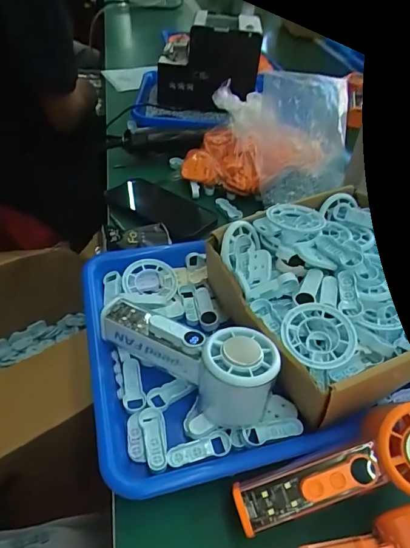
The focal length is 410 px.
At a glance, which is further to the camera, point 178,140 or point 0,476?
point 178,140

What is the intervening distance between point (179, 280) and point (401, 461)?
26.1 centimetres

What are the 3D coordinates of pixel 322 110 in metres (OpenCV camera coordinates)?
(0.137, -0.191, 0.483)

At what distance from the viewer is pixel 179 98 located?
714mm

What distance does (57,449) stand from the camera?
19.42 inches

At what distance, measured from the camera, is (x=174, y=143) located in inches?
24.46

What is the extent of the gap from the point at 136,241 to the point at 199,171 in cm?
16.1

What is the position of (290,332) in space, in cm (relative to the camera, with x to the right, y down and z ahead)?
(6.7, 4.6, 32.5)

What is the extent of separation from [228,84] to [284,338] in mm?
359

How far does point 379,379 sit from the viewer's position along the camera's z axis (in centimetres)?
29.9

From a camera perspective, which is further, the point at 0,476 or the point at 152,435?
the point at 0,476

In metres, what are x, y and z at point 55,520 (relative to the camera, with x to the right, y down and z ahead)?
(-0.160, 0.265, 0.443)

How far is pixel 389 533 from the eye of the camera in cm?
25.7

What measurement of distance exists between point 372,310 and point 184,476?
196 mm

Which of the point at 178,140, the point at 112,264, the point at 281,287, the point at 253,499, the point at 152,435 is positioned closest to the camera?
the point at 253,499

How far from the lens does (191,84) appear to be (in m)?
0.699

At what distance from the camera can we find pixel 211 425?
1.051 ft

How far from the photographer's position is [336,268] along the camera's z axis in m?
0.363

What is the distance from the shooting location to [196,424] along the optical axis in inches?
12.61

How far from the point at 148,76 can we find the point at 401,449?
0.763m

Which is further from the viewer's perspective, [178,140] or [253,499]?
[178,140]

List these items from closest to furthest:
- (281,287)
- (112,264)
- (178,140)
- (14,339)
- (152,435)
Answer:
(152,435), (281,287), (112,264), (178,140), (14,339)

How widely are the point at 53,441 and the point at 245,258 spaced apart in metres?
0.332
